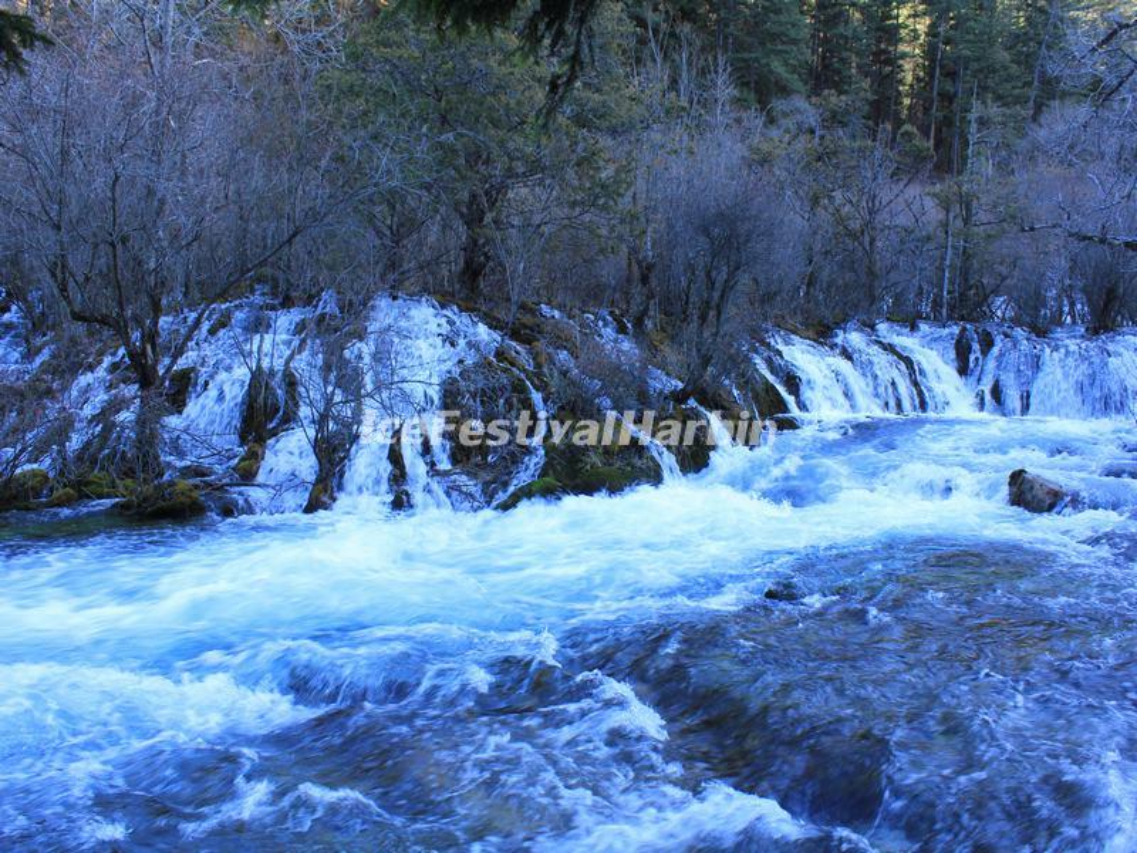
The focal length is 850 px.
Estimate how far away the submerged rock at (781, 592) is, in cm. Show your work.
Edges: (763, 594), (803, 594)
Actual size ≈ 35.3 cm
Size in pixels = 803 − 763 = 40 px
Depth = focal length × actual size / size in pixels = 850 × 35.3 / 40 = 750.1 cm
